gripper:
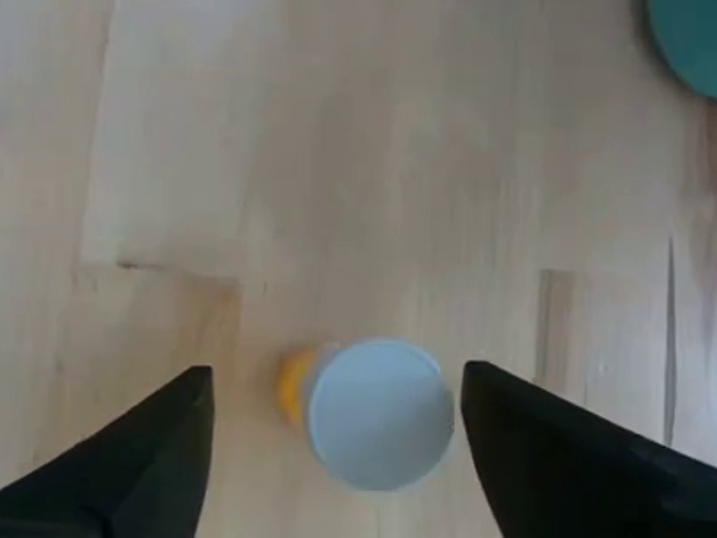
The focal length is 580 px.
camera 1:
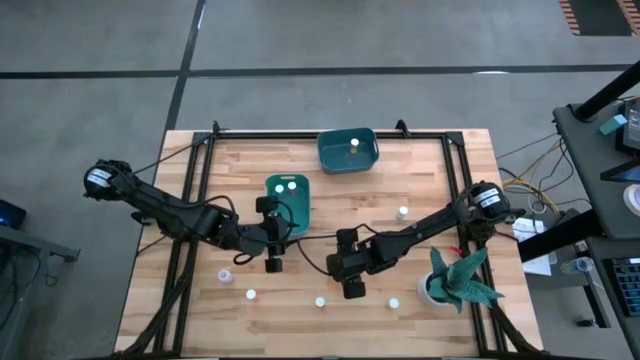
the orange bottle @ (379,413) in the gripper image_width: 2.7 centimeters
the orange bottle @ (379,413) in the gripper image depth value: 9.4 centimeters
